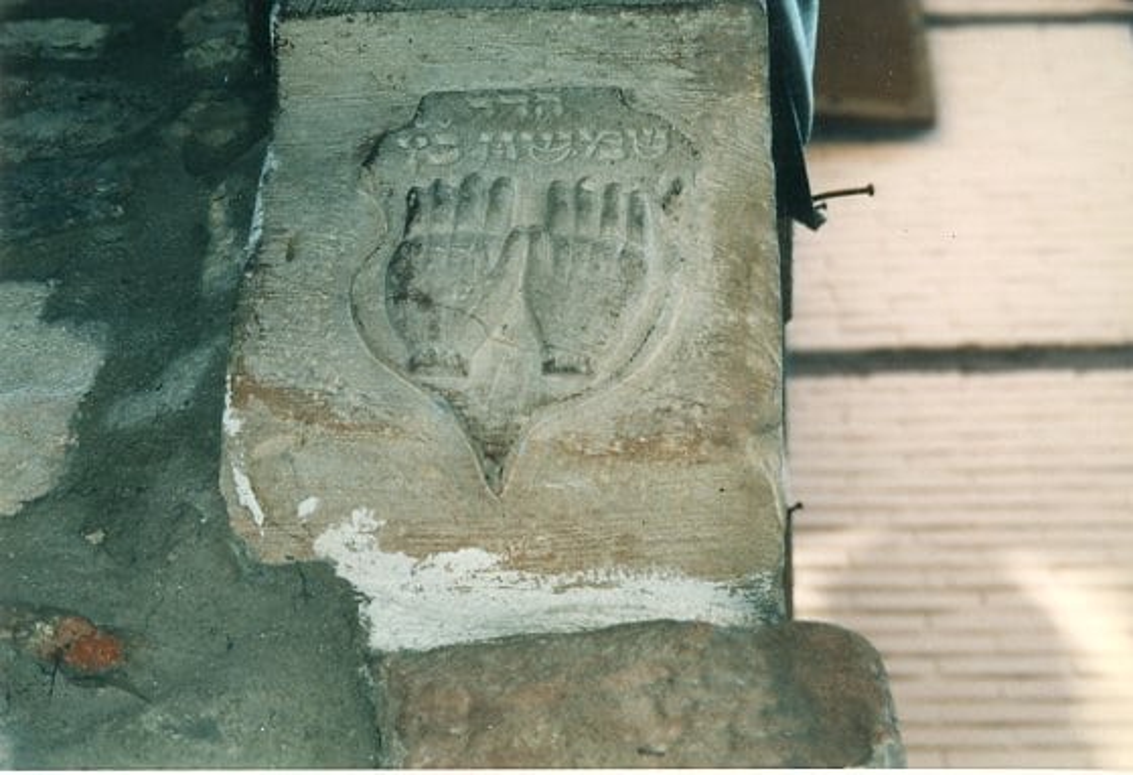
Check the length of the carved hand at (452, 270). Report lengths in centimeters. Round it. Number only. 15
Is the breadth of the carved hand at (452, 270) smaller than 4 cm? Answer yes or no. No
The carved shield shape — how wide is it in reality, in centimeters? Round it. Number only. 25
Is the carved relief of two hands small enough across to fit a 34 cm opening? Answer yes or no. Yes
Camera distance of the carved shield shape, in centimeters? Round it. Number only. 118
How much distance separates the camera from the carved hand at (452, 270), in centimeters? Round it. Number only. 118
